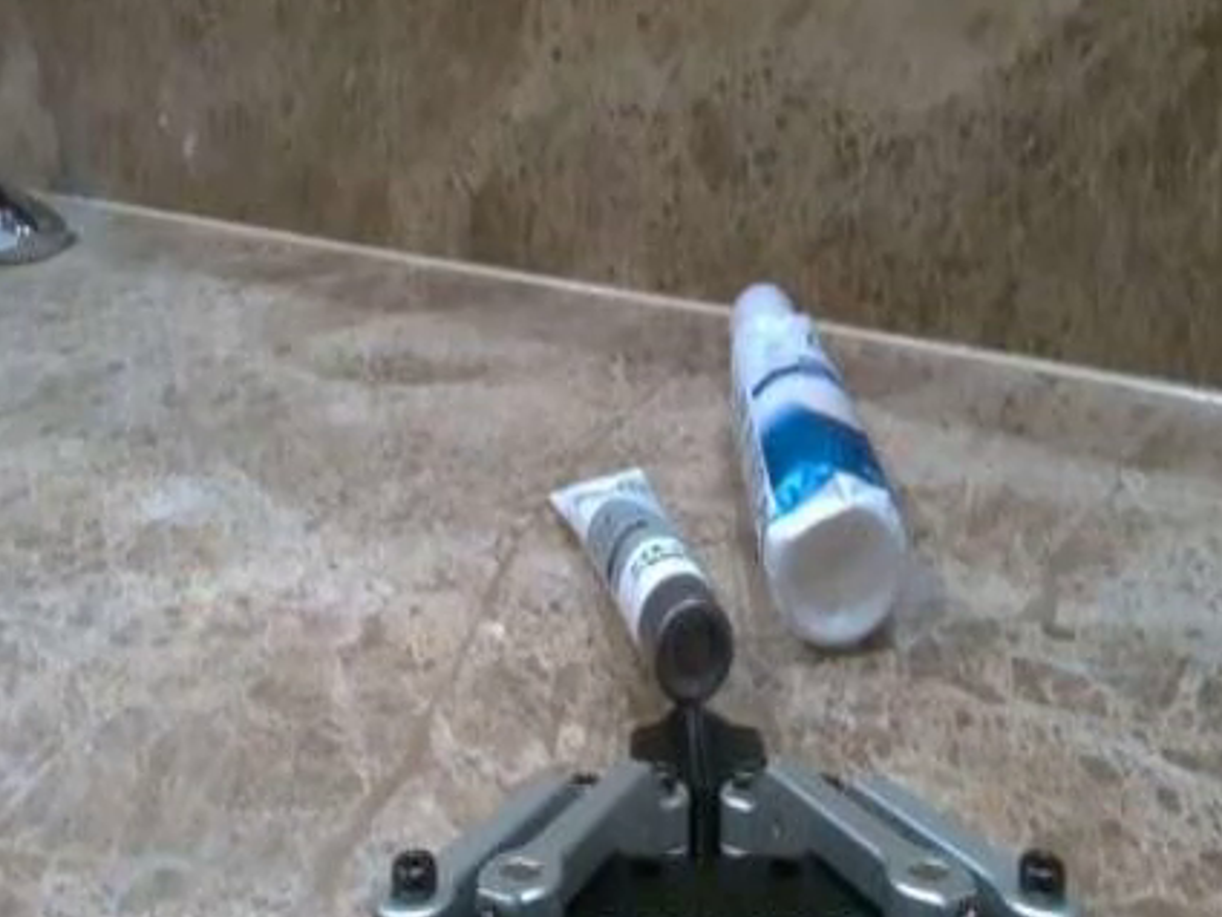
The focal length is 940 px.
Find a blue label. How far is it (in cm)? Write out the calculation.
Location: (805, 448)
Opposite edges: (765, 466), (865, 441)
Size in the image = √((865 − 765)² + (466 − 441)²) = 103 px
Real size ≈ 2.9 cm
Distance = focal length × real size / size in the image = 940 × 2.9 / 103 = 26.5 cm
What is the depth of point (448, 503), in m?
0.33
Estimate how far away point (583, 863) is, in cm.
13.8
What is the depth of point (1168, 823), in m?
0.21
